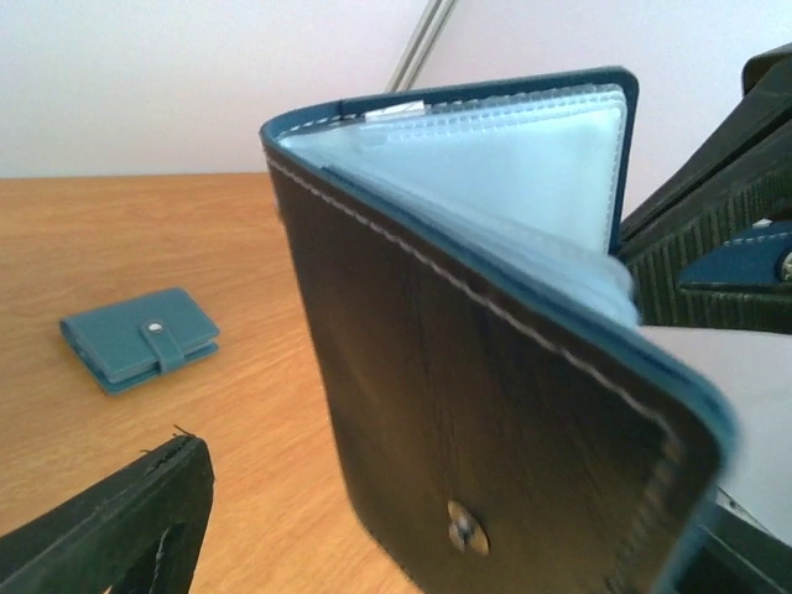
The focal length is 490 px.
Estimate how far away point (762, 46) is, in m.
0.553
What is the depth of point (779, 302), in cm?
10.6
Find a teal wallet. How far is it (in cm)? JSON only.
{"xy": [133, 340], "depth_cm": 38.9}
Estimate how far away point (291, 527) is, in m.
0.362
